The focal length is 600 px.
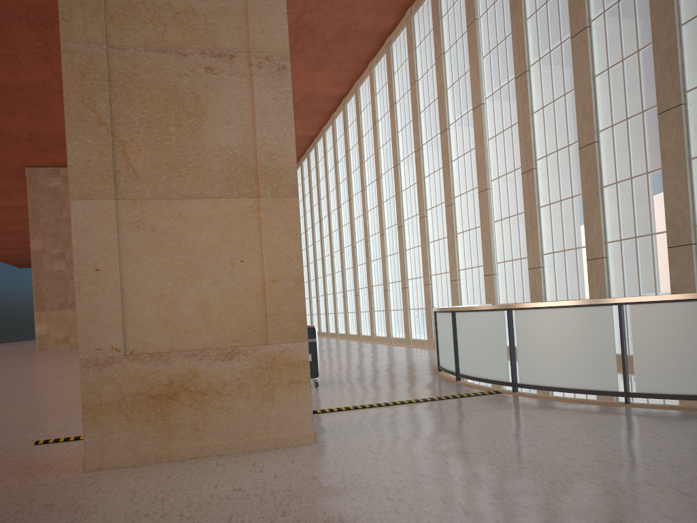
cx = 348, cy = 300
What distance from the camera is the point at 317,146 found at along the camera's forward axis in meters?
53.3

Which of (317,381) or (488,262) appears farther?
(488,262)

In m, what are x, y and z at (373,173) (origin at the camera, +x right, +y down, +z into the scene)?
(1.61, -8.22, 39.02)

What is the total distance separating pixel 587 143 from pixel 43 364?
29360mm

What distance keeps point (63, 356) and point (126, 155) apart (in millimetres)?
37753

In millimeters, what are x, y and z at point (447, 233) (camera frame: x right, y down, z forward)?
(4681, -3202, 28472)

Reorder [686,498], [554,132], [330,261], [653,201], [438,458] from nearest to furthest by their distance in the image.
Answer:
1. [686,498]
2. [438,458]
3. [653,201]
4. [554,132]
5. [330,261]

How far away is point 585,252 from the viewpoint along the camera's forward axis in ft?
62.7

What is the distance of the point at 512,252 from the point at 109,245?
59.3ft

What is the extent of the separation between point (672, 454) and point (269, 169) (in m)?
6.21

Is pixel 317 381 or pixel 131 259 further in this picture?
pixel 317 381

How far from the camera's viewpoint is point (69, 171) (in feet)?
25.7

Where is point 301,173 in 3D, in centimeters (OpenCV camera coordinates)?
(-474, -1279, 6035)

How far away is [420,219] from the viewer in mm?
31554

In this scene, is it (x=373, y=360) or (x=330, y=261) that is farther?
(x=330, y=261)

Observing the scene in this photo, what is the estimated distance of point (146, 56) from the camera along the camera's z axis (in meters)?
8.16

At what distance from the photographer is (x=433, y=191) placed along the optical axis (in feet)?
98.8

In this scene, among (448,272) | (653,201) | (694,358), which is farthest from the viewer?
(448,272)

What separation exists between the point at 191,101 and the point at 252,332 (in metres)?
3.29

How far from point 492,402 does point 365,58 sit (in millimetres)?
31187

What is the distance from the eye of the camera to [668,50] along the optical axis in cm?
1531

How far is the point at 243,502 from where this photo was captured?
6.05 m

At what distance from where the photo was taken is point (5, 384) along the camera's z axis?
21.9m
